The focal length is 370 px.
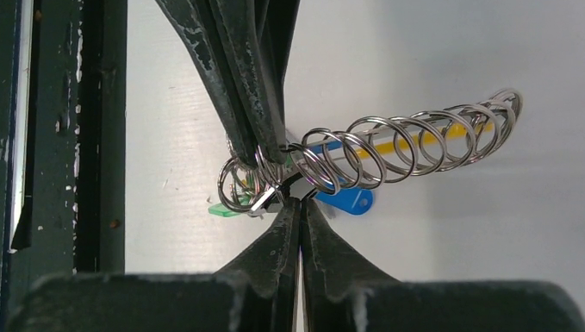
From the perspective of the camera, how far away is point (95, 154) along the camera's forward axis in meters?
0.31

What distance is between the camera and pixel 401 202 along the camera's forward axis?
258 mm

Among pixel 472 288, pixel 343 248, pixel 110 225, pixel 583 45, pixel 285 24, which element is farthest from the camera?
pixel 110 225

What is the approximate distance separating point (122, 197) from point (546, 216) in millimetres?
318

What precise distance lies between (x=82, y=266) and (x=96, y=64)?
0.559ft

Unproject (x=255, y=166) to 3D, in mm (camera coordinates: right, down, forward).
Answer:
(-11, 0, 116)

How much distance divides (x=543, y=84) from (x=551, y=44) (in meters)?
0.03

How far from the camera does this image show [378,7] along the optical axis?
0.916ft

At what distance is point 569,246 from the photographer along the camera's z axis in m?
0.24

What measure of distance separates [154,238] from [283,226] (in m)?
0.21

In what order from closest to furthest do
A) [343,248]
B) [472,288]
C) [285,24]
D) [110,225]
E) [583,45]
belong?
1. [472,288]
2. [343,248]
3. [285,24]
4. [583,45]
5. [110,225]

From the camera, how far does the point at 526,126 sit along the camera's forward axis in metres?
0.25

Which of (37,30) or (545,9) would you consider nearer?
(545,9)

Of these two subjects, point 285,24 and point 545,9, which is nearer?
point 285,24

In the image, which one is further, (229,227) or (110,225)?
(110,225)

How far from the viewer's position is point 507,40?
26.0 centimetres

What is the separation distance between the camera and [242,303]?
3.3 centimetres

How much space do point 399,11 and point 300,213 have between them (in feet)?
0.71

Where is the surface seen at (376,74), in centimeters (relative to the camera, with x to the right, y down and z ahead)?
(6.3, -6.8, 27.3)

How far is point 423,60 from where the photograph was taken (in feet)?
0.88

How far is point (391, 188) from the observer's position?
10.26 inches

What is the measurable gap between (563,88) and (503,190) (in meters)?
0.08

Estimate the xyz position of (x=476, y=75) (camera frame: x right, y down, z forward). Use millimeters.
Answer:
(132, -65, 261)
